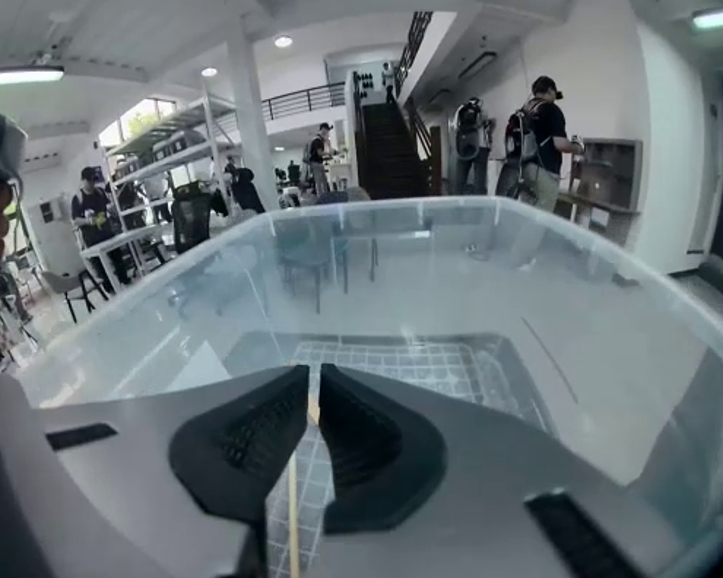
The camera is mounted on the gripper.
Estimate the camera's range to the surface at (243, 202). 173.4 cm
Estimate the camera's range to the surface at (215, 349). 24.9 cm
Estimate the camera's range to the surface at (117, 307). 12.3 cm
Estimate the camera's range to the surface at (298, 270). 41.7 cm
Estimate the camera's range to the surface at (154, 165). 153.3 cm
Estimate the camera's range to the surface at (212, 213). 176.6 cm
